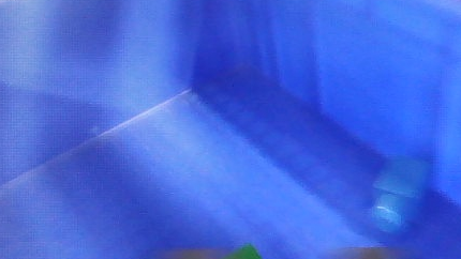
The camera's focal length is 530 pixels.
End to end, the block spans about 5.9 cm.
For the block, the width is 3.6 cm.
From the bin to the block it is 9.5 cm.
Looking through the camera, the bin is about 38.8 cm away.
